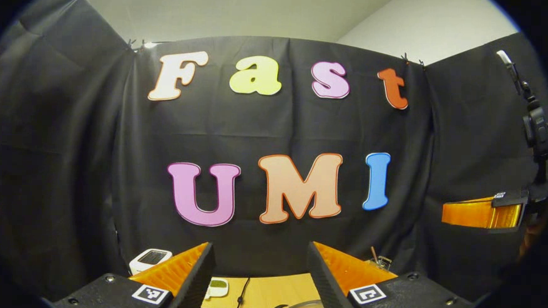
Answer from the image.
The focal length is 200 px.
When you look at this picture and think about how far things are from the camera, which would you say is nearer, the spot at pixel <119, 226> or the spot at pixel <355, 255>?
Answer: The spot at pixel <119, 226>.
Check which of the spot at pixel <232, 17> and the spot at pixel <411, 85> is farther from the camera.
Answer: The spot at pixel <232, 17>.
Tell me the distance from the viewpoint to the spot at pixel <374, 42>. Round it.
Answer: 63 in.
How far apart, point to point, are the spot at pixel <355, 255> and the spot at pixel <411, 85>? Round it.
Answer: 43 in.
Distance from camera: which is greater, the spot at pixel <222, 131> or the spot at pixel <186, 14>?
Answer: The spot at pixel <186, 14>.
